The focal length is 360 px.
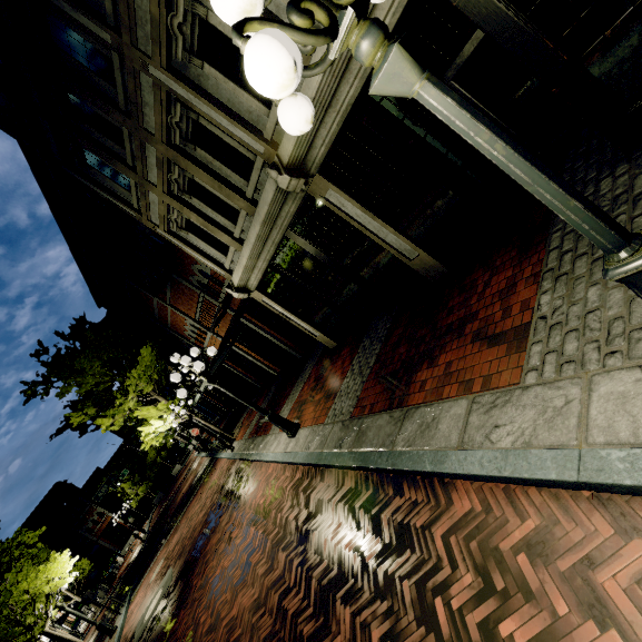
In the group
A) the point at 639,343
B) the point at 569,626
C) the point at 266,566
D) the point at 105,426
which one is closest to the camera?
the point at 569,626

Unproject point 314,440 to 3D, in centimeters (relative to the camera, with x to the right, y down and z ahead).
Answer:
(-15, 256, 771)

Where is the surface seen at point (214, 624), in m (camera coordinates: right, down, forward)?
(-2.08, 5.91, 7.03)

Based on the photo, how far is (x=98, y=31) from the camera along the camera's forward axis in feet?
19.0

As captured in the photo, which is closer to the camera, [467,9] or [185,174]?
[467,9]

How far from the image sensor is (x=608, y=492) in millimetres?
2399

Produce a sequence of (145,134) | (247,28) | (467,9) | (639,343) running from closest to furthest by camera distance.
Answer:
(247,28) < (639,343) < (467,9) < (145,134)

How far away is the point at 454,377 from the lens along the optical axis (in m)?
4.52

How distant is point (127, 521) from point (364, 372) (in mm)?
38680

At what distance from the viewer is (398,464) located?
4419mm

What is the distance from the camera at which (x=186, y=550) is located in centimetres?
1361

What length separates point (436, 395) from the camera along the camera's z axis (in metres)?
4.64

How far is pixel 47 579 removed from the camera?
14081mm

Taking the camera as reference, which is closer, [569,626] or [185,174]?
[569,626]

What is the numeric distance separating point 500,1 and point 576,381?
3.74 meters

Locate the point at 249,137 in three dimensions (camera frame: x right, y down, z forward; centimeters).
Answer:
(-124, -321, 616)

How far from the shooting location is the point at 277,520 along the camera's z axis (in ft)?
23.9

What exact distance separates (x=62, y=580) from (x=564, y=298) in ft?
67.2

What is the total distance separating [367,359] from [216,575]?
6.43m

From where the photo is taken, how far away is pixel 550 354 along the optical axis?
3339 millimetres

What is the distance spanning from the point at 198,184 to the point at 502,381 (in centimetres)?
744

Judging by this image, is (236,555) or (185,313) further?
(185,313)

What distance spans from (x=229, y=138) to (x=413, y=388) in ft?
18.1
